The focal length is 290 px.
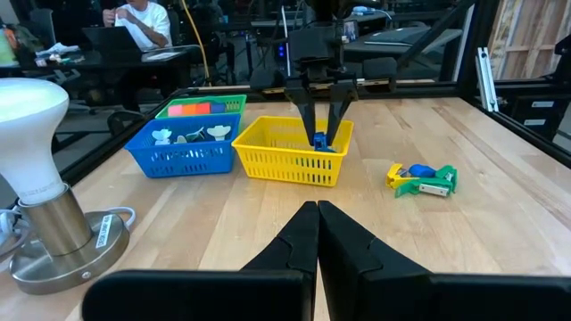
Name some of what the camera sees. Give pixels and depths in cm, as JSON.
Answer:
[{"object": "blue basket", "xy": [183, 153], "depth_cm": 40.2}]

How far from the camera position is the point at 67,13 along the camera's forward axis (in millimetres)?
2660

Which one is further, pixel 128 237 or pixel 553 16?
pixel 553 16

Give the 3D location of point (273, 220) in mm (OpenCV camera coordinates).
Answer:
(-17, 65, 330)

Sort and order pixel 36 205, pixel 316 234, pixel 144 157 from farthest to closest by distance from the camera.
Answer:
pixel 144 157, pixel 36 205, pixel 316 234

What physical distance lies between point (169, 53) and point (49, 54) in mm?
1050

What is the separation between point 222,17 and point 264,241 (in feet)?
9.554

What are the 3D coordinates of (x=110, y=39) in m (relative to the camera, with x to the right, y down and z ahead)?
(-1.285, -0.897, 2.066)

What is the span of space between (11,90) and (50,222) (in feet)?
0.376

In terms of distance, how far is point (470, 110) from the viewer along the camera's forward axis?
609 millimetres

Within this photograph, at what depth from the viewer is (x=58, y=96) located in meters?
0.230

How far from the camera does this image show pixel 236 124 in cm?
46.4

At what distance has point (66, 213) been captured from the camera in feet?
0.856

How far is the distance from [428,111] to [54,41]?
3.355 meters

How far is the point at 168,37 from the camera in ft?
7.224

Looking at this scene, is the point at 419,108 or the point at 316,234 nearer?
the point at 316,234

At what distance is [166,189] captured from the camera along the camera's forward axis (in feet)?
1.303

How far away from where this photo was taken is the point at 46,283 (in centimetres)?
24.9
